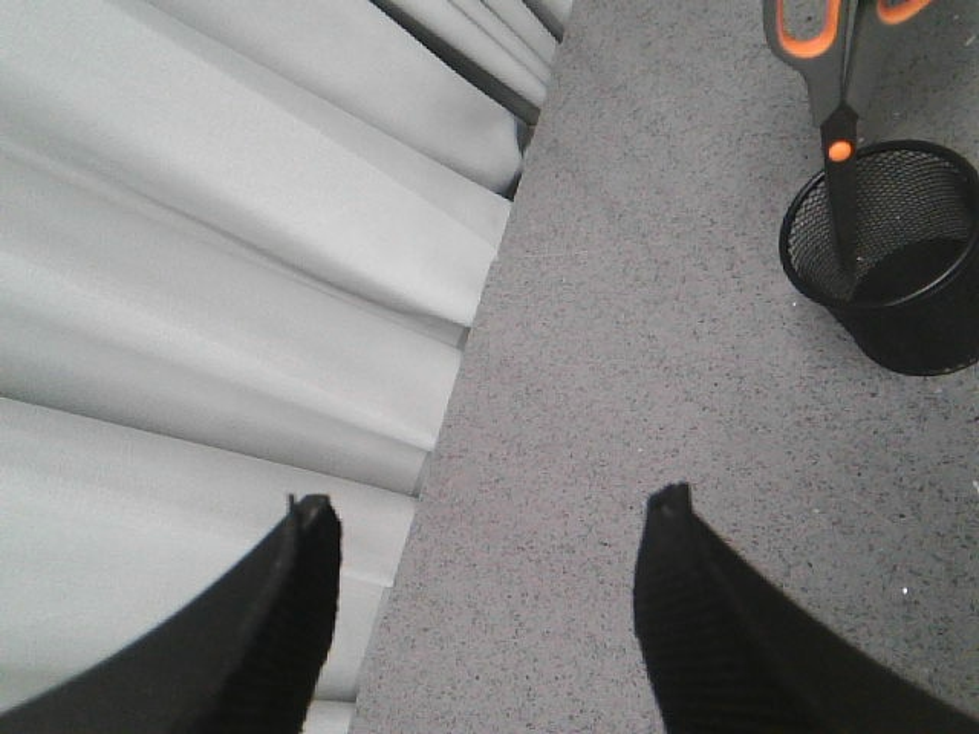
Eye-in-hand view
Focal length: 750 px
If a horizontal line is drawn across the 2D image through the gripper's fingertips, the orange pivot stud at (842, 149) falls above it.
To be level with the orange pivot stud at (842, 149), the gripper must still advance 25 centimetres.
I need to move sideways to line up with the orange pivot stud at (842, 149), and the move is 16 centimetres to the right.
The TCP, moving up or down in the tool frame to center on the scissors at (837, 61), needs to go 7 centimetres up.
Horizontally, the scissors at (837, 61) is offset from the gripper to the right.
